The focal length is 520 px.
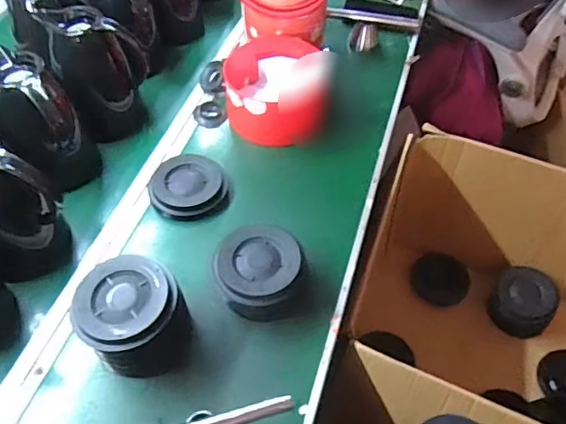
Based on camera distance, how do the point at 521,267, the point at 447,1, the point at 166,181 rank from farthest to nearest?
the point at 447,1
the point at 521,267
the point at 166,181

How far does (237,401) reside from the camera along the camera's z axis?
0.638 m

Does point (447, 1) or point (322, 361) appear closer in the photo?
point (322, 361)

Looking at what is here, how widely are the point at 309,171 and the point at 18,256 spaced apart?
0.461 metres

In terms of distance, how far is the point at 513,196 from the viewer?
1.003 meters

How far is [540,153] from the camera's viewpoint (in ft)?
5.102

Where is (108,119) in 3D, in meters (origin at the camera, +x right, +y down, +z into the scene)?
(-0.294, -0.156, 0.874)

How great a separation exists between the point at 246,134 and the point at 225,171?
3.70 inches

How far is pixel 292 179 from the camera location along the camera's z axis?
87.0cm

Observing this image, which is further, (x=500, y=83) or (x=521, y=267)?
(x=500, y=83)

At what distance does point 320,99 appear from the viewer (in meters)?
0.901

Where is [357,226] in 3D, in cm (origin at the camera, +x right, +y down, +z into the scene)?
(11.4, 2.2, 79.4)

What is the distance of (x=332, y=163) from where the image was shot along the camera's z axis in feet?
2.909

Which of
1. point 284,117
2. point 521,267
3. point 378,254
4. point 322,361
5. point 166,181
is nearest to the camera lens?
point 322,361

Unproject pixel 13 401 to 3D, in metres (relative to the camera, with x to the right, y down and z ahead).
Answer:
(-0.329, 0.231, 0.632)

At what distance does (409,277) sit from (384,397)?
1.652 ft

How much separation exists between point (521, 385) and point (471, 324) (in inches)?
6.06

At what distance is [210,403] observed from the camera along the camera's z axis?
635mm

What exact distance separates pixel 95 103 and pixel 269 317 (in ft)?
1.487

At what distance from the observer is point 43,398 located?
63.5 cm

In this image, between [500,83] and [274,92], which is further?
[500,83]

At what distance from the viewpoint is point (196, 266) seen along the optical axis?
765 millimetres

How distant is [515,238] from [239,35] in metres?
0.707
